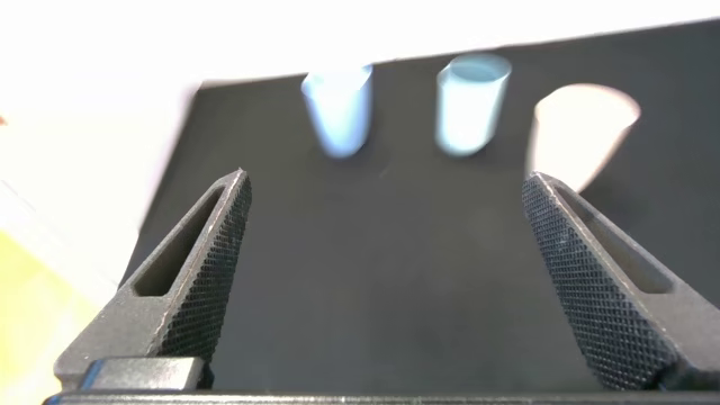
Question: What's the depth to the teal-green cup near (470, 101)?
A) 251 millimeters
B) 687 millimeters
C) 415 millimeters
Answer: C)

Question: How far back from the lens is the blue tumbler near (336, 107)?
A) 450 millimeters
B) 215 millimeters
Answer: A)

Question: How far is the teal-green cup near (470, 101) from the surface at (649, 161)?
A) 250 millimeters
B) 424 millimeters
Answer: A)

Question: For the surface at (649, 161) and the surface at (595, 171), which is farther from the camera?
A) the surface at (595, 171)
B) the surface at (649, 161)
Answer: B)

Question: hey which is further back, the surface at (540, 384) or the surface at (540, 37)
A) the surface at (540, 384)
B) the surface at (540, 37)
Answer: B)

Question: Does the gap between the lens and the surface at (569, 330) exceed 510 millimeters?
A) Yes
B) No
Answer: B)

